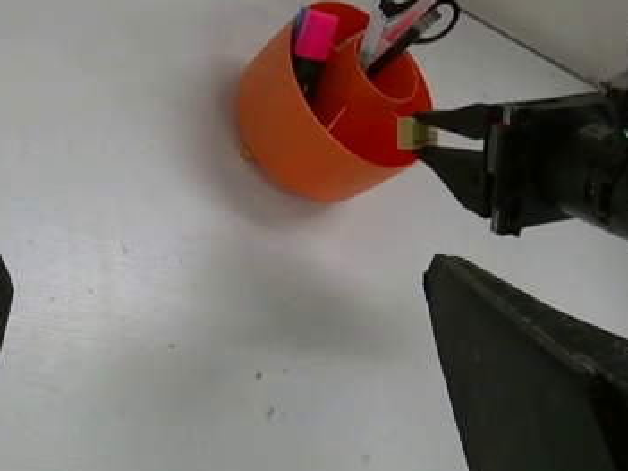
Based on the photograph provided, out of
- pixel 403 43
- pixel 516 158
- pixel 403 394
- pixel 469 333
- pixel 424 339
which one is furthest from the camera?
pixel 424 339

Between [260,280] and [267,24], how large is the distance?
251mm

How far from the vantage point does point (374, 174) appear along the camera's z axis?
530 mm

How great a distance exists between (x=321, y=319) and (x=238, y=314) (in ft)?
0.251

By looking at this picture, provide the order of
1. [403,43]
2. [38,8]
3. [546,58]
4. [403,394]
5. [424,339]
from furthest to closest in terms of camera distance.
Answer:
1. [546,58]
2. [424,339]
3. [403,394]
4. [403,43]
5. [38,8]

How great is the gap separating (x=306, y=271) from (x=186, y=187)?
119 mm

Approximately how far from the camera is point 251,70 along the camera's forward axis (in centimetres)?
54.5

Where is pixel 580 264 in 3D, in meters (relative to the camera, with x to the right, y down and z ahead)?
(0.298, 0.031, 0.823)

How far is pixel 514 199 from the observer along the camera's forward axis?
43.1 centimetres

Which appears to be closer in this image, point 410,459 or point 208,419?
point 208,419

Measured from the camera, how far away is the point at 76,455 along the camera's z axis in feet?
1.334

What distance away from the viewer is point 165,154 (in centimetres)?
51.7

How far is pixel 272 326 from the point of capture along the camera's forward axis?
1.727 feet

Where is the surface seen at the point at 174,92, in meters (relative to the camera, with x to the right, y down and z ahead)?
(-0.111, -0.114, 0.543)

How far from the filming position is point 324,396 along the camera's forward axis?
0.535m

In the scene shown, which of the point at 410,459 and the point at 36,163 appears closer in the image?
the point at 36,163

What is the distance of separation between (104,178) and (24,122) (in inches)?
2.59

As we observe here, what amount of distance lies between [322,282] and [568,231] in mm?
383

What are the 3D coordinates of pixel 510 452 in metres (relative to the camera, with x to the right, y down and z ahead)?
(0.030, 0.033, 0.112)

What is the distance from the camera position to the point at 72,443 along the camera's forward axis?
40.7 centimetres

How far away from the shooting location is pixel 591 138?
0.402 m

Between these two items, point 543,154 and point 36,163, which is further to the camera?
point 36,163

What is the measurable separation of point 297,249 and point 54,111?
217 millimetres
